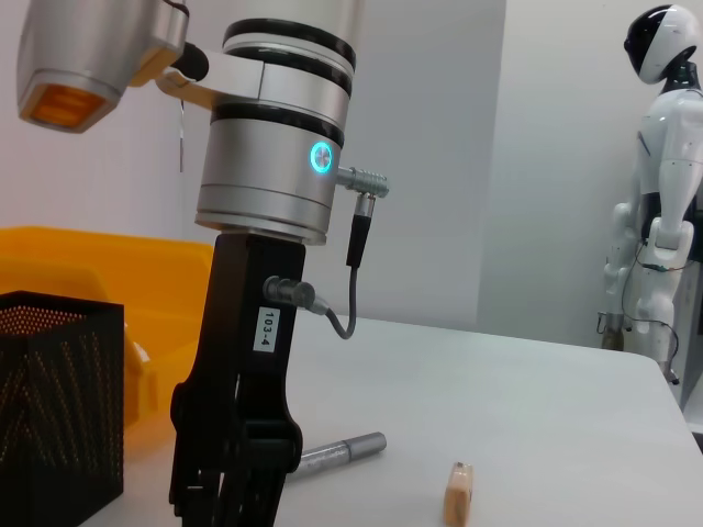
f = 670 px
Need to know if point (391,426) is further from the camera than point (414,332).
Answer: Nope.
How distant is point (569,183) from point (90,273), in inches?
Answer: 89.7 inches.
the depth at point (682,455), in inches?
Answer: 18.8 inches.
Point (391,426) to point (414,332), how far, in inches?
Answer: 11.2 inches.
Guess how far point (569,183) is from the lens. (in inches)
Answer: 96.3 inches.
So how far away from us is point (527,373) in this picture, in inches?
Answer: 25.3 inches.
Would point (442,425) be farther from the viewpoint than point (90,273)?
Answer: Yep.
